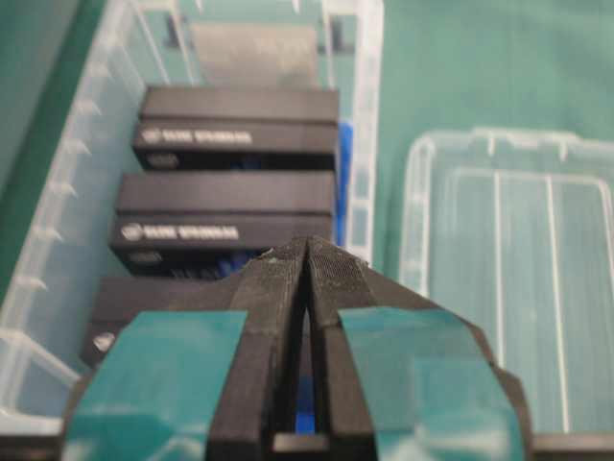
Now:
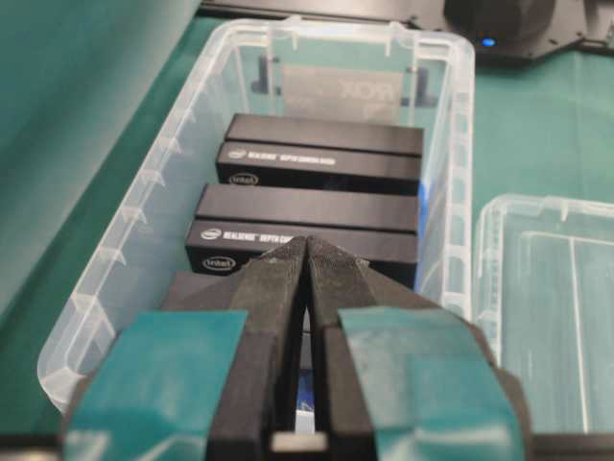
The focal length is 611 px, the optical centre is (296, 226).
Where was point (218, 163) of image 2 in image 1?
[135, 148]
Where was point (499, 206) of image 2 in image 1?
[427, 143]
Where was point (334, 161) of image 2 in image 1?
[250, 138]
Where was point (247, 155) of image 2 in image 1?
[164, 137]
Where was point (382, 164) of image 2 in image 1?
[299, 136]
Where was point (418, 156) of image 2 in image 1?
[334, 122]
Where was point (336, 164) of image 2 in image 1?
[252, 141]
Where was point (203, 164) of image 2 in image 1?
[119, 149]
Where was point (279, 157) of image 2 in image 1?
[195, 137]
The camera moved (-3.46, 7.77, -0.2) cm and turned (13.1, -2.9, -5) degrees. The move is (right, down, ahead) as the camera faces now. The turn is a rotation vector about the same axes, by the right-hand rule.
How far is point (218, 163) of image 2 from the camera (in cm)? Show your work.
In image 1: (135, 148)
Lens distortion: small
Corrected for the turn = (135, 148) rotated by (-13.1, 2.9, 5) degrees = (170, 276)
Parallax in y = 276 - 163 = 113 px
Pixels from centre = 276 - 226 = 50 px
Depth = (focal length * move down - pixels from centre * move ahead) / parallax = (611 * 7.77 - 50 * (-0.2)) / 113 = (4747.47 - (-10)) / 113 = 4757.47 / 113 = 42.1 cm
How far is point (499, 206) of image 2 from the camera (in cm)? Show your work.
In image 1: (427, 143)
Lens distortion: small
Corrected for the turn = (427, 143) rotated by (-13.1, 2.9, 5) degrees = (460, 296)
Parallax in y = 296 - 206 = 90 px
Pixels from centre = 296 - 226 = 70 px
Depth = (focal length * move down - pixels from centre * move ahead) / parallax = (611 * 7.77 - 70 * (-0.2)) / 90 = (4747.47 - (-14)) / 90 = 4761.47 / 90 = 52.9 cm
